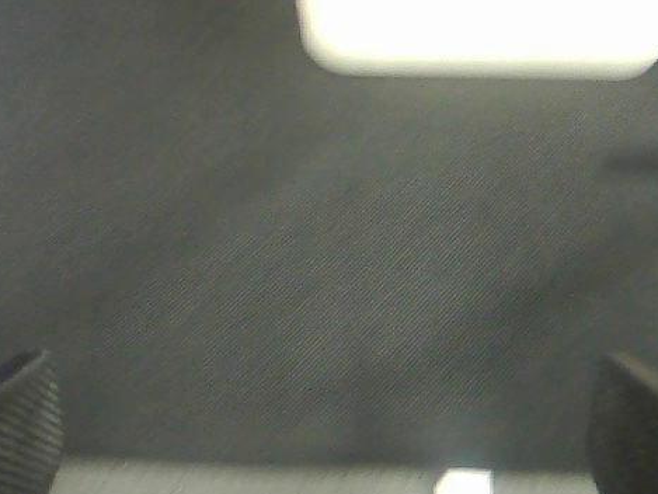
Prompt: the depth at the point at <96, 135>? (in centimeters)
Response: 39

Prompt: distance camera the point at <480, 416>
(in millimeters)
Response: 331

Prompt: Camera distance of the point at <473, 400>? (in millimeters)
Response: 334

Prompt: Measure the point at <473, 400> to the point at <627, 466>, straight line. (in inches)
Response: 9

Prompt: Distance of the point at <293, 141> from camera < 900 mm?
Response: Yes.

